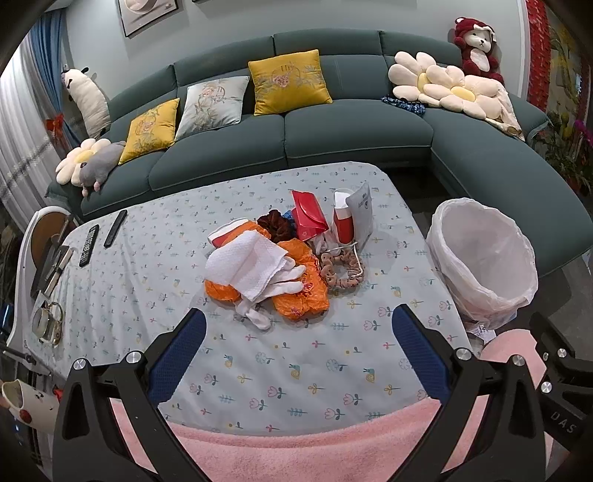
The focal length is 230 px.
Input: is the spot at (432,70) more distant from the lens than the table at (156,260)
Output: yes
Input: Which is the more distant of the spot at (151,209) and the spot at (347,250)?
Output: The spot at (151,209), it's more distant.
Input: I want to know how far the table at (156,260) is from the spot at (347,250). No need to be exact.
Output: My estimate is 40 cm.
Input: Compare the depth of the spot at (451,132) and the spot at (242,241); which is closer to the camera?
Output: The spot at (242,241) is closer.
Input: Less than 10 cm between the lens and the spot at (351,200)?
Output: no
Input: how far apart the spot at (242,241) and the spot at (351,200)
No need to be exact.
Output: It comes to 17 cm.
